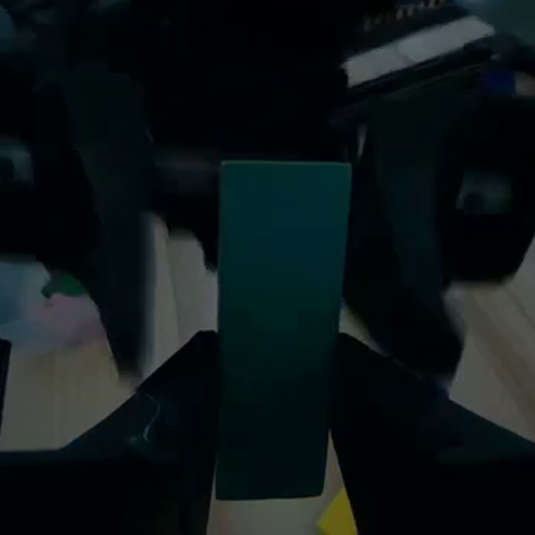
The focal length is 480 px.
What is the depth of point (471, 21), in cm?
74.9
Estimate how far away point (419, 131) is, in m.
0.12
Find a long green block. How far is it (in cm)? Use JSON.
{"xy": [281, 342], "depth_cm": 9.5}
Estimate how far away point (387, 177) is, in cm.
10.8
